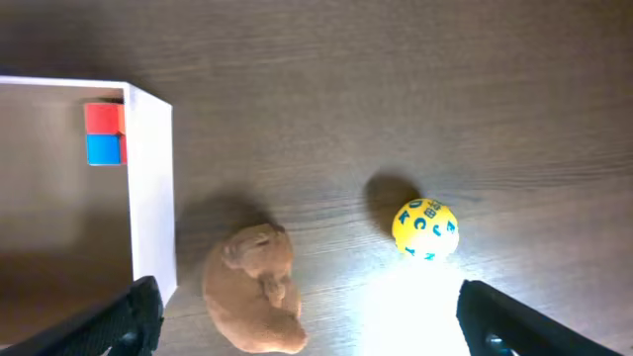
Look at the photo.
Can you tell me if the colourful cube located at 104,144 is too wide for a gripper that opens to 2 in? (yes/no)
Answer: no
In this image, would the brown plush toy be right or left of the colourful cube located at 104,144?
Answer: right
Should the brown plush toy go down or up in the frame in order to reach the colourful cube located at 104,144?
Answer: up
